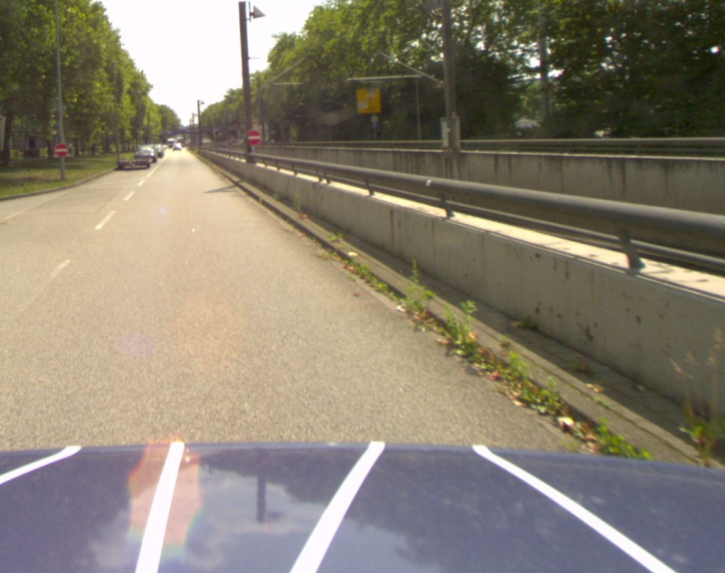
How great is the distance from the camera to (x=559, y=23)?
3329 centimetres

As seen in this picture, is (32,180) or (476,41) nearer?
(32,180)

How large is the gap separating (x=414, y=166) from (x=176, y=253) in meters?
20.1

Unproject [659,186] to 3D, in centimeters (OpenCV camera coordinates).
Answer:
(603, -234, 1508)

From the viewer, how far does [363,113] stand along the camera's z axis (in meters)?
67.7

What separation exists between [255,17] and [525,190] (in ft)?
35.5

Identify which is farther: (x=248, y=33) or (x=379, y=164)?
(x=379, y=164)

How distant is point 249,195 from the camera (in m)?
17.3

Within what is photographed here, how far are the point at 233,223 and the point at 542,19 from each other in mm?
31682

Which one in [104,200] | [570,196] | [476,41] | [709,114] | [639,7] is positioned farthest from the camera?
[476,41]

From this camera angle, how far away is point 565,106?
37354mm

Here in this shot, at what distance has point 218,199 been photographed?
54.1 ft

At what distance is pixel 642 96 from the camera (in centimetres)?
3221

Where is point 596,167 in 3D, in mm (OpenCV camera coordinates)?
(5475, -3077, 16784)

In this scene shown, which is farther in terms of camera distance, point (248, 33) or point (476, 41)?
point (476, 41)

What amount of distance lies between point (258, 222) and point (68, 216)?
469 cm

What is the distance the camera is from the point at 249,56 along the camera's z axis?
21.0m

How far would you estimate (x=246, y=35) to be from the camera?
20863 mm

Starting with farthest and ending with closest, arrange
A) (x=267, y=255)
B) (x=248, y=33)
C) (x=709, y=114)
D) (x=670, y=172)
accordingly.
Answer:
(x=709, y=114), (x=248, y=33), (x=670, y=172), (x=267, y=255)

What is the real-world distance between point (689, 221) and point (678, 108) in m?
16.8

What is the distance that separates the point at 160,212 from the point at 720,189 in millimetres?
11324

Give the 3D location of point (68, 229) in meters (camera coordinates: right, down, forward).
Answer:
(-5.87, -0.96, 10.99)

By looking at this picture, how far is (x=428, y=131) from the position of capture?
54.0 m
